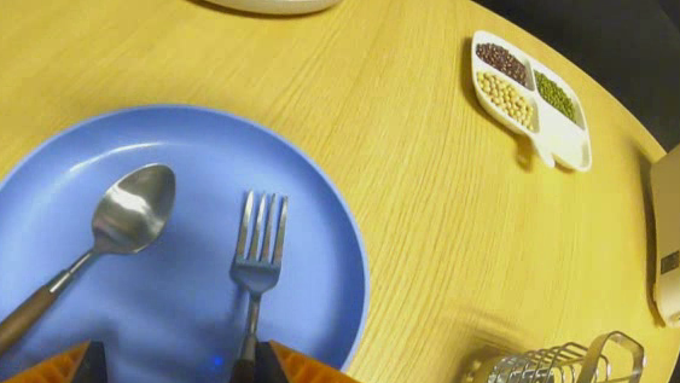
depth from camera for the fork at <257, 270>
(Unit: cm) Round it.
19 cm.

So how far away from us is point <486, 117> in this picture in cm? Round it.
33 cm.

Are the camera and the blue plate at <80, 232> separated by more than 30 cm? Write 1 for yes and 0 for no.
0

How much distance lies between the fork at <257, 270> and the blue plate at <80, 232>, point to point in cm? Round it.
9 cm.

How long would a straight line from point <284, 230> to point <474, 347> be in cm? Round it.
14 cm.

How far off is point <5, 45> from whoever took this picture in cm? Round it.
22 cm.

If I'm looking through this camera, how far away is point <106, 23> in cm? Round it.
27 cm.

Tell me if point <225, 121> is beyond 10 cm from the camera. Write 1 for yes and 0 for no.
1

